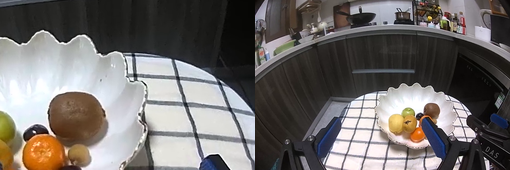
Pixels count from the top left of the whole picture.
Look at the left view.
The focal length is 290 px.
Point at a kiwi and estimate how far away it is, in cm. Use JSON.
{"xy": [76, 115], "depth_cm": 31.0}
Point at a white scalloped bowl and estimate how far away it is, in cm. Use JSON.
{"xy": [21, 75], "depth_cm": 40.6}
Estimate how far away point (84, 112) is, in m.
0.312
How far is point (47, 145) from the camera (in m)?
0.288
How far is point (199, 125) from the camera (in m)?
0.351
